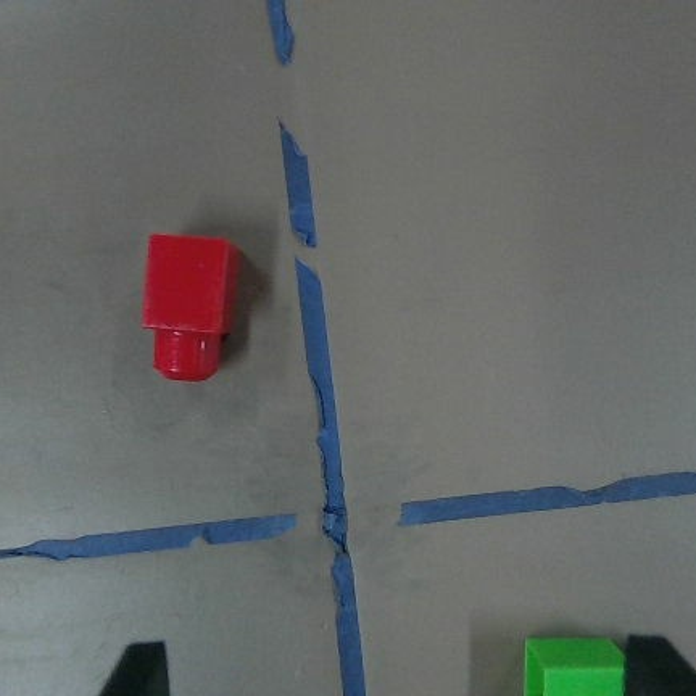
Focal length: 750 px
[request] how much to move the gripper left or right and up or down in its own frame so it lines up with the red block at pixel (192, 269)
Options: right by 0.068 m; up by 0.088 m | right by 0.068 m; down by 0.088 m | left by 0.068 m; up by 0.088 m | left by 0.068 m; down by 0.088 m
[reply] left by 0.068 m; up by 0.088 m
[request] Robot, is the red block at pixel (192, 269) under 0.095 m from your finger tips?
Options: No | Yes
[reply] No
